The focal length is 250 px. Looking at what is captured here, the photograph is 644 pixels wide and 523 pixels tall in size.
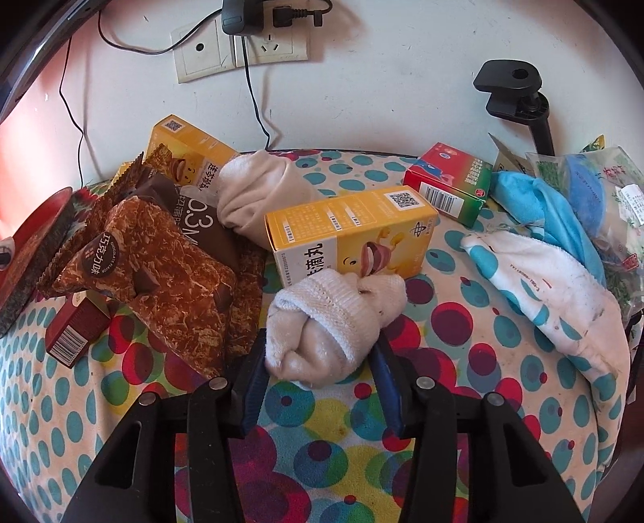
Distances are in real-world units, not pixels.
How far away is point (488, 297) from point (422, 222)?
0.08 metres

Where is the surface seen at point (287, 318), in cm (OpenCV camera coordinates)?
(-1.6, 2.1, 10.0)

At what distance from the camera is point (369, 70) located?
0.20 metres

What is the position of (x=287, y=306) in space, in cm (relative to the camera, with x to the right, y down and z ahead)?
(-1.6, 1.7, 10.3)

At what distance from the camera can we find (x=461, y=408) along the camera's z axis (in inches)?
2.48

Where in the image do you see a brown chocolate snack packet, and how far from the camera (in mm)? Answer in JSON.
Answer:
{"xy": [148, 257], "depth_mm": 87}

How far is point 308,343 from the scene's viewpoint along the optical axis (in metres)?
0.10

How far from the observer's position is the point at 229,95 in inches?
9.05

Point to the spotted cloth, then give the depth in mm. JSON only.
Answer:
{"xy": [484, 360], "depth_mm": 109}

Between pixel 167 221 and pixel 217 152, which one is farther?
pixel 217 152

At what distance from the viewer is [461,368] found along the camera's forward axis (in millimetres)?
108

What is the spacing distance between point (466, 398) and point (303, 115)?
0.31m

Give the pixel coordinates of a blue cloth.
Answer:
(539, 205)

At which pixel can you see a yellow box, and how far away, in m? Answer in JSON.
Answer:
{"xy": [350, 233], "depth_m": 0.103}

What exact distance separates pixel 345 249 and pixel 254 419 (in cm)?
7.8

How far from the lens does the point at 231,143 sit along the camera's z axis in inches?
11.11

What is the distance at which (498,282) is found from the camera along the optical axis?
0.414 feet

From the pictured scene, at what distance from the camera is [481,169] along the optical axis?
0.648ft

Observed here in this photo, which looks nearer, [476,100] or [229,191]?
[229,191]

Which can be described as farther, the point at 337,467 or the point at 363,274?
the point at 363,274

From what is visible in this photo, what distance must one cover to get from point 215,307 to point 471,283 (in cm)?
15.2
